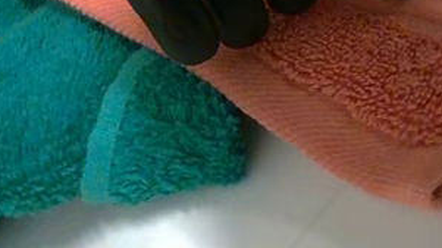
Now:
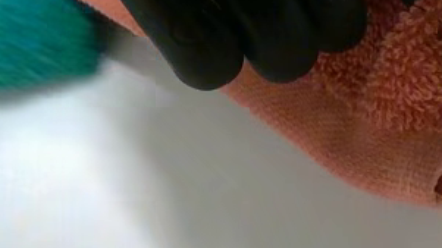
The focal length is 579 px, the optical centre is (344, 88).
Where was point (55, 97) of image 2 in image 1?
[194, 215]
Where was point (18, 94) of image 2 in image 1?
[148, 210]
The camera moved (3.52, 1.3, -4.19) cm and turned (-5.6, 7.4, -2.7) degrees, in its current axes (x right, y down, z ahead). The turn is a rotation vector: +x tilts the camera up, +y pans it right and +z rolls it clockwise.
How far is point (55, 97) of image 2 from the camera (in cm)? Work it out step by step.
In image 1: (194, 215)
Lens distortion: small
Without the rotation = (194, 215) rotated by (5.6, -7.4, 2.7) degrees = (109, 152)
Shift in y = 152 - 97 = 55 px
Pixels from centre = 152 - 88 = 64 px
Depth = (focal length · move down - pixels from centre · move ahead) / shift = (579 · 1.3 - 64 · (-4.19)) / 55 = (752.7 - (-268.16)) / 55 = 1020.86 / 55 = 18.6 cm
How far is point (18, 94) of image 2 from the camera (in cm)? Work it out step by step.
In image 1: (148, 210)
Lens distortion: small
Without the rotation = (148, 210) rotated by (5.6, -7.4, 2.7) degrees = (60, 145)
Shift in y = 145 - 94 = 51 px
Pixels from centre = 145 - 88 = 57 px
Depth = (focal length · move down - pixels from centre · move ahead) / shift = (579 · 1.3 - 57 · (-4.19)) / 51 = (752.7 - (-238.83)) / 51 = 991.53 / 51 = 19.4 cm
